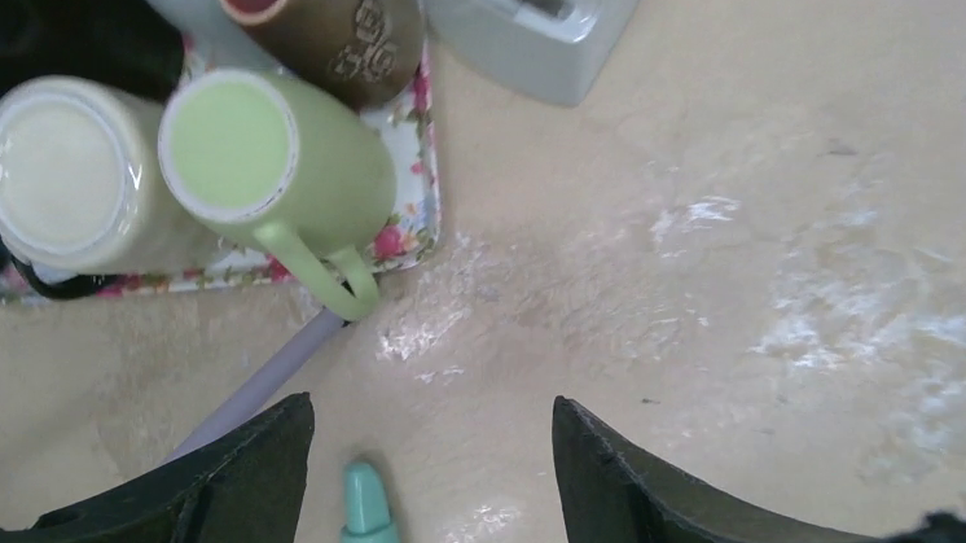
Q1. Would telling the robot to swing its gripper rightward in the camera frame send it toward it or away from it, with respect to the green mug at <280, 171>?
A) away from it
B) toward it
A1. A) away from it

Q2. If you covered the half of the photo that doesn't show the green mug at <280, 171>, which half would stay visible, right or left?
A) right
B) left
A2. B) left

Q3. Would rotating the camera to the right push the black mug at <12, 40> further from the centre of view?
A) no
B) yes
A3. B) yes

